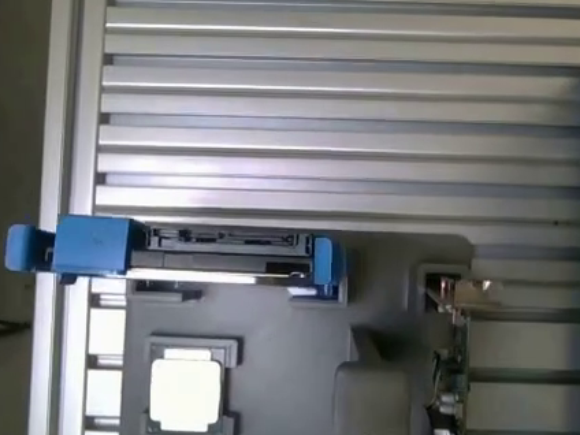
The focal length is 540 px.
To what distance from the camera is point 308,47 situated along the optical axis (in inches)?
14.36

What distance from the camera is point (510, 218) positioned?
1.122 feet

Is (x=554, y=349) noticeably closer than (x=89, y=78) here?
Yes

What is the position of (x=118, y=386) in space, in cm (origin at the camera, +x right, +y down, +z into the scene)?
(-11.1, 11.0, 35.1)

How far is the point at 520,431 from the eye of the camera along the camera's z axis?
328 millimetres

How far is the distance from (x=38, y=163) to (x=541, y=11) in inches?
45.98

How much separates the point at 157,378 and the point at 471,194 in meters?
0.229

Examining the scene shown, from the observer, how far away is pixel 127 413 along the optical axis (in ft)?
1.126

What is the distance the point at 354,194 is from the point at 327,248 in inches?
6.89

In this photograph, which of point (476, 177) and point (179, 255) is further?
point (476, 177)

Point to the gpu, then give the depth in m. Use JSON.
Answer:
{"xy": [449, 372], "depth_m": 0.264}

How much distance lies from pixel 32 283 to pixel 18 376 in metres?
0.208

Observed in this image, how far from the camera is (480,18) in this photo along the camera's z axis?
0.356 metres

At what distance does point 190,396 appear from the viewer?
0.326m

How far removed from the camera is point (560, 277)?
0.335 m

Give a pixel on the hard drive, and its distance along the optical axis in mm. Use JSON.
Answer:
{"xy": [216, 249], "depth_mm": 198}

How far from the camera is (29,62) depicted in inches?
50.84

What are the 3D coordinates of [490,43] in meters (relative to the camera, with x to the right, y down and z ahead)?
(0.133, -0.116, 0.353)

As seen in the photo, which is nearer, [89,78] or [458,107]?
[458,107]
